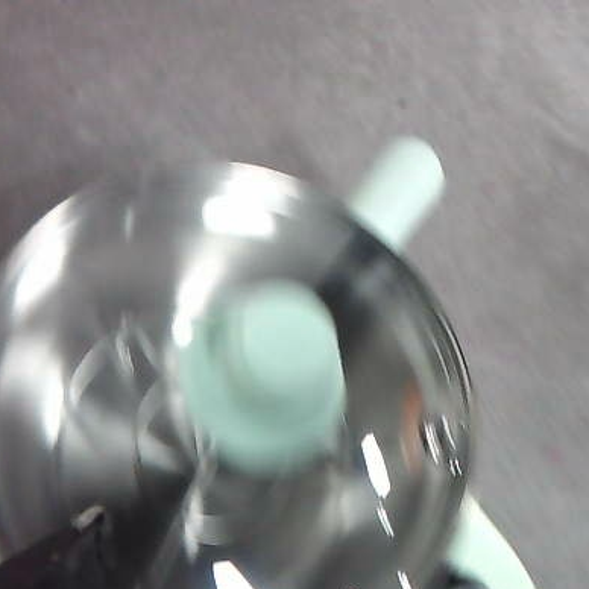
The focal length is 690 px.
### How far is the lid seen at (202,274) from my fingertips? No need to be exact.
Roughly 14 centimeters

